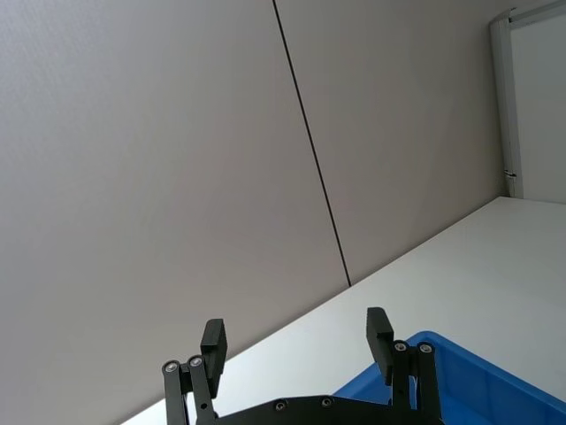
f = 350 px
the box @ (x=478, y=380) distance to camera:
31.3 centimetres
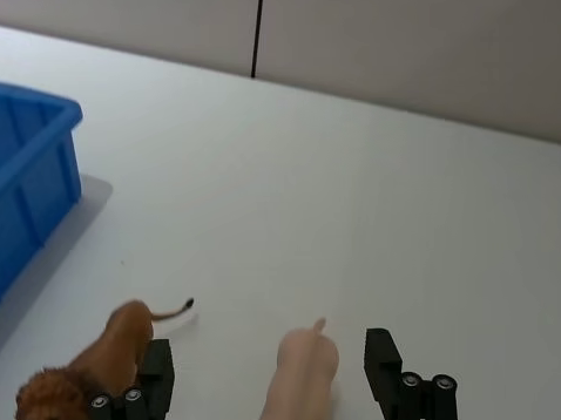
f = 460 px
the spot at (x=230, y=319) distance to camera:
27.4 centimetres
